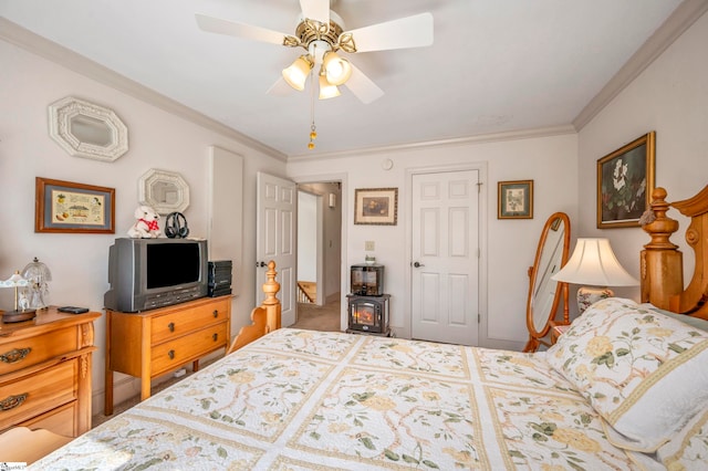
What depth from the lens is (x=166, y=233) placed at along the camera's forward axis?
7.72 ft

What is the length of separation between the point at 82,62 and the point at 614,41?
3.32 metres

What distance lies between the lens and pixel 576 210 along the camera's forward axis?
2980 millimetres

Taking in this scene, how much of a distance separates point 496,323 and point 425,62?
2.73 meters

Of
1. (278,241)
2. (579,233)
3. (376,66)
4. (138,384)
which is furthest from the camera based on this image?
(278,241)

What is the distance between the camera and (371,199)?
3.76 m

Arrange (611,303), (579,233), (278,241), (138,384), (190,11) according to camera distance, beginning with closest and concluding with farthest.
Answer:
(611,303) < (190,11) < (138,384) < (579,233) < (278,241)

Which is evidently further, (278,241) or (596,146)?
(278,241)

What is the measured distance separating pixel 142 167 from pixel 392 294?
2870 millimetres

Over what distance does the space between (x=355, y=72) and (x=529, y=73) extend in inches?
51.9

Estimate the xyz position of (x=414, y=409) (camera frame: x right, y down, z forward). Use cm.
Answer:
(20, 57, 95)

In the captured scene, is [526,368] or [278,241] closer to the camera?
[526,368]

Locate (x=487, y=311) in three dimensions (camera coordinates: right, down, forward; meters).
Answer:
(1.50, 0.85, 3.26)

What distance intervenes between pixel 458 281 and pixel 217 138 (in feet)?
10.1

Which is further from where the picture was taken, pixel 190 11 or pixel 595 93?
pixel 595 93

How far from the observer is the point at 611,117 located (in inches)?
89.5

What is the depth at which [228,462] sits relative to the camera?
2.33 ft

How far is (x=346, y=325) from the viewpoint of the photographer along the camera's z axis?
12.6ft

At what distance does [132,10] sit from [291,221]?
273cm

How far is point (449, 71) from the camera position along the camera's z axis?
2012 mm

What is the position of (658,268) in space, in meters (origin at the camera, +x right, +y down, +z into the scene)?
(1.41, 0.15, 1.34)

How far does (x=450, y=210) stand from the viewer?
11.3 ft

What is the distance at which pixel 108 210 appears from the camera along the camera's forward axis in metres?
2.10
